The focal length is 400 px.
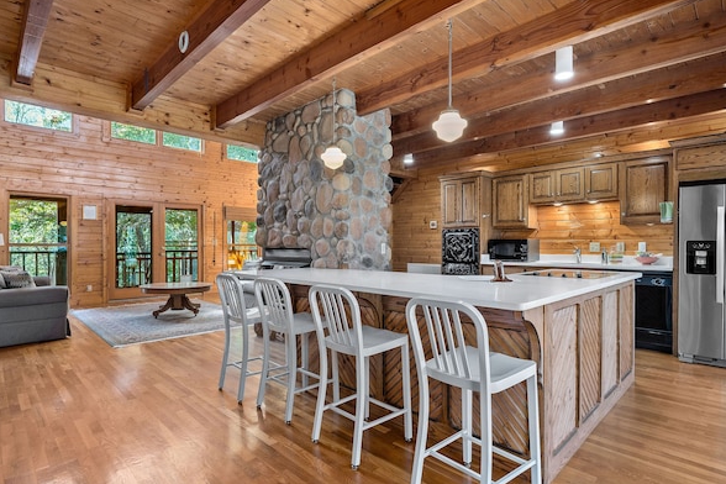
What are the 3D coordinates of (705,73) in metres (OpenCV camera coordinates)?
(3.04, -1.50, 3.60)

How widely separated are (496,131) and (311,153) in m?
2.32

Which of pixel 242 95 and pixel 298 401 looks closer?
pixel 298 401

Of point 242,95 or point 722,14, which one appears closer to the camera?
point 722,14

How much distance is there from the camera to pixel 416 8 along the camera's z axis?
2573 millimetres

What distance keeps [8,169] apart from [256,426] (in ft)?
22.5

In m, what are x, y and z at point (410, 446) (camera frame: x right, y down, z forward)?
(0.27, 1.17, 2.30)

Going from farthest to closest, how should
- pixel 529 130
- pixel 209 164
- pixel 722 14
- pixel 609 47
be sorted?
pixel 209 164, pixel 529 130, pixel 609 47, pixel 722 14

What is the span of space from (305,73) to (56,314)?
4.05 metres

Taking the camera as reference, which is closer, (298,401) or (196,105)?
(298,401)

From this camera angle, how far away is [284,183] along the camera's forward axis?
16.3 ft

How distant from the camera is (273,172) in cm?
521

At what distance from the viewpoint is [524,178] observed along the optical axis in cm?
581

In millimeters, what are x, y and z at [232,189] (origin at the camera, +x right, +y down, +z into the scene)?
(-3006, -1207, 9318)

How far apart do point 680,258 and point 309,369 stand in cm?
374

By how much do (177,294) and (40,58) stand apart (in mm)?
3358

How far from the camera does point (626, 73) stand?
3242 millimetres

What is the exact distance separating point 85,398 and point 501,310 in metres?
3.05

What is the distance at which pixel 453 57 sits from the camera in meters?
3.36

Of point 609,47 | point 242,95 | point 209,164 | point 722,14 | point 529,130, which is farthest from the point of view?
point 209,164

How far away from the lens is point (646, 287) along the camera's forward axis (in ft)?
14.4

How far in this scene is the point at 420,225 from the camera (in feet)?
24.7

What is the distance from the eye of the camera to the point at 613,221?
209 inches
